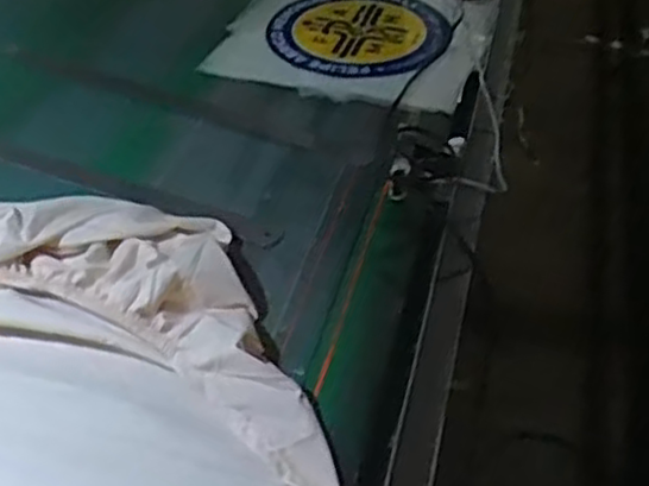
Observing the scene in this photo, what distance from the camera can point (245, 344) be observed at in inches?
30.70

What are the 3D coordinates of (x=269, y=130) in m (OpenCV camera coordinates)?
(-0.075, -0.154, 1.138)

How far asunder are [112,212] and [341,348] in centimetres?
29.5

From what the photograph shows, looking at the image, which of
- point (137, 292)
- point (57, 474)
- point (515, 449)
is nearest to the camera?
point (57, 474)

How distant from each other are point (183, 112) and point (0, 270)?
14.48 inches

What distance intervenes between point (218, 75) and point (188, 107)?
71 millimetres

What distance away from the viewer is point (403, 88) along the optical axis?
115.5 cm

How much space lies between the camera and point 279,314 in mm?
847

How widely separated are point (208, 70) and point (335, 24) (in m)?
0.23

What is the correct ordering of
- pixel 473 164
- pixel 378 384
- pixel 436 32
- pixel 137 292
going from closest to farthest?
pixel 137 292 < pixel 378 384 < pixel 473 164 < pixel 436 32

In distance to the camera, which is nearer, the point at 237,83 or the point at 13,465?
the point at 13,465

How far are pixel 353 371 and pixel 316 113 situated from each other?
1.239ft

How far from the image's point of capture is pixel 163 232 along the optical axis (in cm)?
91.3

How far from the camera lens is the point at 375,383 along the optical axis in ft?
3.02

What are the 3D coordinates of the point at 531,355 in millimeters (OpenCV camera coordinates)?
(449, 245, 1789)

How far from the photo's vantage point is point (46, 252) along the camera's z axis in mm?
892

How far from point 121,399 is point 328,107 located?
0.51 meters

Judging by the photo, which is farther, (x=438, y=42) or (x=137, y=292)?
(x=438, y=42)

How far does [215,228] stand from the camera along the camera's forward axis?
92.6 centimetres

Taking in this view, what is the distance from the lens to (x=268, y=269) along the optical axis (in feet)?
2.94

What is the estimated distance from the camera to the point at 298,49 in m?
1.25

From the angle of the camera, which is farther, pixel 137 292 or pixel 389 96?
pixel 389 96

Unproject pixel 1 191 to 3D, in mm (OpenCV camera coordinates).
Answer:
(-382, -62, 1016)
